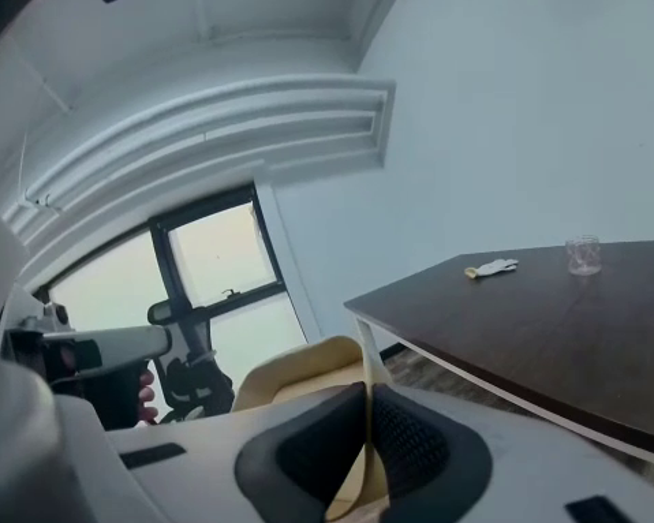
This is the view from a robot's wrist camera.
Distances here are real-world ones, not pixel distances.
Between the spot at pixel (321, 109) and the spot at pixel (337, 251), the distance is 1.2 metres.
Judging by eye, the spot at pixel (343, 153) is 1.9 metres from the camera.
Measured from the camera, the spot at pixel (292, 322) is 2.0 metres away.
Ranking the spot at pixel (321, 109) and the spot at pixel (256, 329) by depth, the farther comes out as the spot at pixel (256, 329).
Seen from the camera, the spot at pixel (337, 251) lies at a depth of 1.8 metres.
